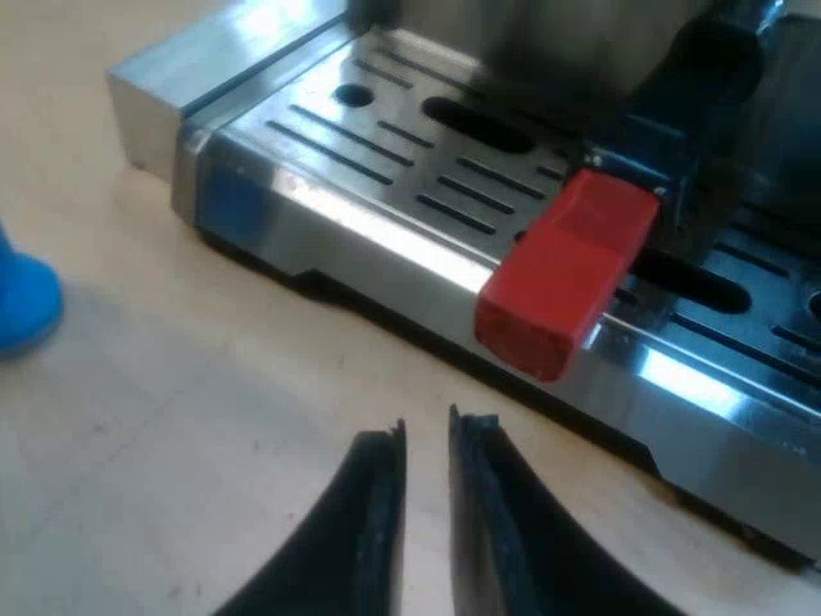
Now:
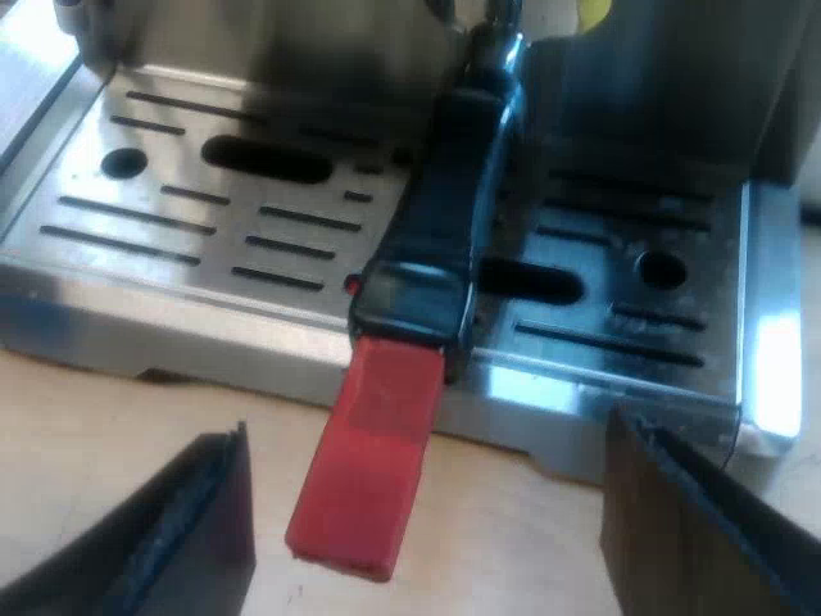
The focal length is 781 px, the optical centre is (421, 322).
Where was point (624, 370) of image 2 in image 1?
[775, 385]
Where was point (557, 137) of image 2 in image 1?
[756, 177]
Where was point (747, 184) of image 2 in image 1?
out of view
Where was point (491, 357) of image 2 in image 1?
[638, 334]
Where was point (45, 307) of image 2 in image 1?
[247, 183]
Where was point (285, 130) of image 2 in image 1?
[499, 107]
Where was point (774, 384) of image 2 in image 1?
out of view
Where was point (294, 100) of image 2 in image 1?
[514, 87]
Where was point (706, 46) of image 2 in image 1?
out of view
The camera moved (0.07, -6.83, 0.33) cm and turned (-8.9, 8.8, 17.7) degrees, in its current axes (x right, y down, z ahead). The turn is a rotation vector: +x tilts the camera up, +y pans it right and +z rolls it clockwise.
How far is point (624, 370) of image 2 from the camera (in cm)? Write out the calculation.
In image 1: (775, 385)
Lens distortion: small
Without the rotation = (775, 385) rotated by (8.9, -8.8, -17.7) degrees = (627, 177)
Parallax in y = 177 - 370 = -193 px
Pixels from centre = 177 - 322 = -145 px
Depth = (focal length * move down - pixels from centre * move ahead) / parallax = (781 * (-6.83) - (-145) * 0.33) / (-193) = (-5334.23 - (-47.85)) / (-193) = -5286.38 / (-193) = 27.4 cm
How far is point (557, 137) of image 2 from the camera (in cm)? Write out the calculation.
In image 1: (756, 177)
Lens distortion: small
Without the rotation = (756, 177) rotated by (8.9, -8.8, -17.7) degrees = (559, -20)
Parallax in y = -20 - 137 = -157 px
Pixels from centre = -20 - 322 = -342 px
Depth = (focal length * move down - pixels from centre * move ahead) / parallax = (781 * (-6.83) - (-342) * 0.33) / (-157) = (-5334.23 - (-112.86)) / (-157) = -5221.37 / (-157) = 33.3 cm
